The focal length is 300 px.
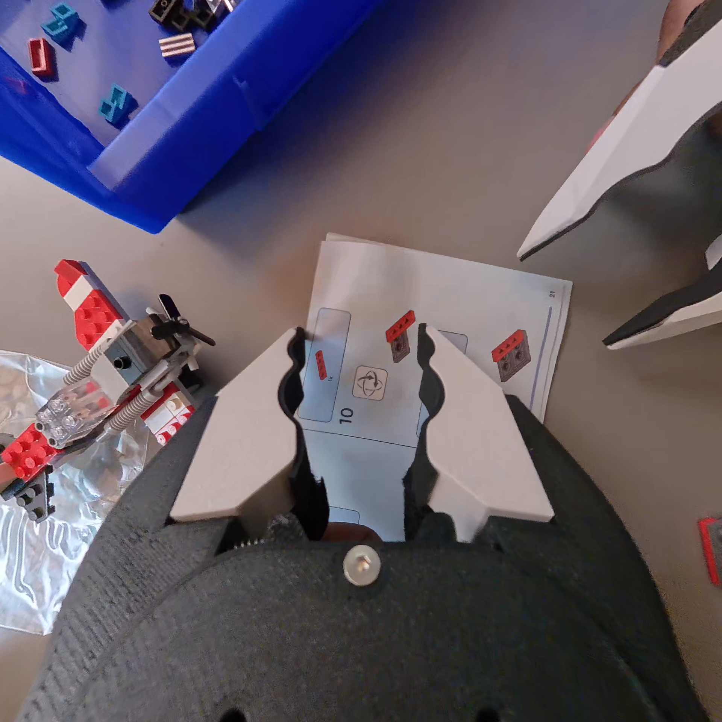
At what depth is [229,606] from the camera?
0.05 m

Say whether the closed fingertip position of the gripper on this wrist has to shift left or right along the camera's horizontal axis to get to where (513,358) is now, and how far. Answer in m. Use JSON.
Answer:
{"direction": "right", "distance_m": 0.077}

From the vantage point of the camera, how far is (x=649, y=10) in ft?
0.49

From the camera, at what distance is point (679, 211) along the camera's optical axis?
152 millimetres

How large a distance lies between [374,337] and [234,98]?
10.8cm

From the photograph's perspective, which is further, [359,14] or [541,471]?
[359,14]

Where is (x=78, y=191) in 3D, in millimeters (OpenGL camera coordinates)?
(-88, 53, -95)

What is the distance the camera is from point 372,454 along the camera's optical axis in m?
0.15

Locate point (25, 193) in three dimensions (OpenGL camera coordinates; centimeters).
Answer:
(-16.9, 8.4, -15.3)

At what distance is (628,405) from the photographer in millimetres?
155

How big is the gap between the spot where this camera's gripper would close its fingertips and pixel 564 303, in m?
0.10

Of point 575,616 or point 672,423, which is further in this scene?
point 672,423

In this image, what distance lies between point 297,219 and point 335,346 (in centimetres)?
6.8

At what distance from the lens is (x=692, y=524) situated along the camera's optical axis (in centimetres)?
15.5

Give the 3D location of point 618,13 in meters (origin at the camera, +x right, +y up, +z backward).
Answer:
(0.128, 0.172, -0.150)

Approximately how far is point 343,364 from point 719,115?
0.688 feet

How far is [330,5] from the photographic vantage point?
0.11 meters

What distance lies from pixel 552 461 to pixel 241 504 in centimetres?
7.1

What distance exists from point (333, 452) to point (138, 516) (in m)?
0.10

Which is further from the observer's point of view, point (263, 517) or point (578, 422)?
point (578, 422)

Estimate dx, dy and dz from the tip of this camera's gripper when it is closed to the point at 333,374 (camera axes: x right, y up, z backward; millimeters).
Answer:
(-14, -23, -2)

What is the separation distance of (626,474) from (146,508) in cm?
20.5

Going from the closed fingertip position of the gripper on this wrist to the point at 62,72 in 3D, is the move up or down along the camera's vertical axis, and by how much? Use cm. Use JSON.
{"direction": "up", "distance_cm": 12.6}

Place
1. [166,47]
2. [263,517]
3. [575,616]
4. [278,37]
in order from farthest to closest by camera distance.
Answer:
[166,47], [278,37], [263,517], [575,616]

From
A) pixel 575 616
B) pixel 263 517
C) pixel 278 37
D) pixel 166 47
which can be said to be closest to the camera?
pixel 575 616

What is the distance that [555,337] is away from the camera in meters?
0.15

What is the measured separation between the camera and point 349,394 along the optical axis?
6.07 inches
